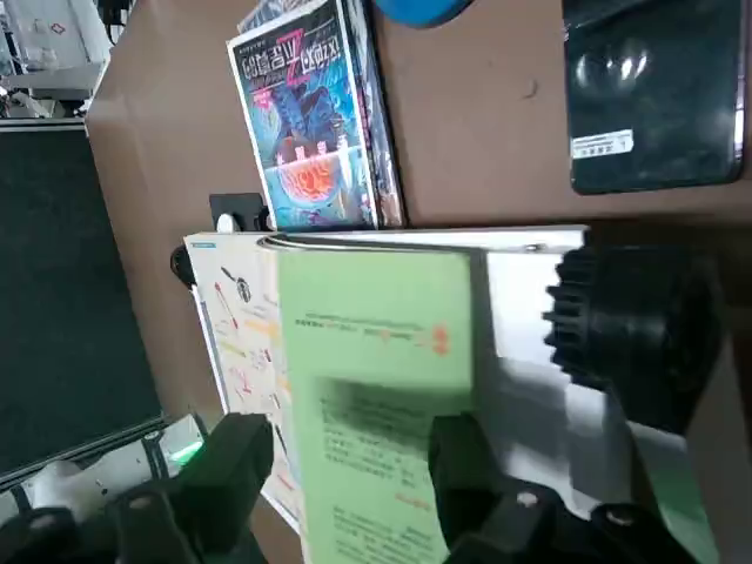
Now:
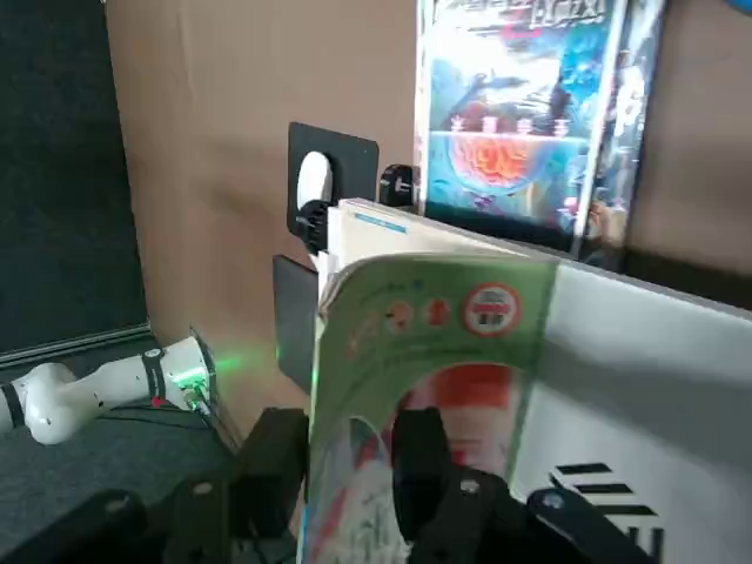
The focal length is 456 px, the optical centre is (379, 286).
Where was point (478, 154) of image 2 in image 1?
[300, 178]
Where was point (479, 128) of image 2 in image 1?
[295, 158]
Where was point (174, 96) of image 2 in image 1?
[140, 199]
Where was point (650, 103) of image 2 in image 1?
[388, 106]
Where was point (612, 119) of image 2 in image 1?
[370, 125]
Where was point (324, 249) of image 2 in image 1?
[194, 282]
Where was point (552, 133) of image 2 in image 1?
[340, 147]
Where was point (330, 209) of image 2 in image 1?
[189, 247]
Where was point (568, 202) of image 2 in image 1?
[363, 199]
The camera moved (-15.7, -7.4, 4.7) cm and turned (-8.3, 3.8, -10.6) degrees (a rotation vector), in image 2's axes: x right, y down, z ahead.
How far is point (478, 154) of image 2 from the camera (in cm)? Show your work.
Same point in image 1: (300, 178)
Lens distortion: small
Without the rotation = (300, 178) rotated by (8.3, -3.8, 10.6) degrees = (293, 87)
Disparity in x = 293 - 478 = -185 px
Pixels from centre = 293 - 379 = -86 px
Depth = (focal length * move right - pixels from centre * move ahead) / disparity = (456 * (-15.7) - (-86) * 4.7) / (-185) = (-7159.2 - (-404.2)) / (-185) = -6755 / (-185) = 36.5 cm
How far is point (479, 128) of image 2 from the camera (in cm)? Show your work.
Same point in image 1: (295, 158)
Lens distortion: small
Without the rotation = (295, 158) rotated by (8.3, -3.8, 10.6) degrees = (291, 64)
Disparity in x = 291 - 479 = -188 px
Pixels from centre = 291 - 379 = -88 px
Depth = (focal length * move right - pixels from centre * move ahead) / disparity = (456 * (-15.7) - (-88) * 4.7) / (-188) = (-7159.2 - (-413.6)) / (-188) = -6745.6 / (-188) = 35.9 cm
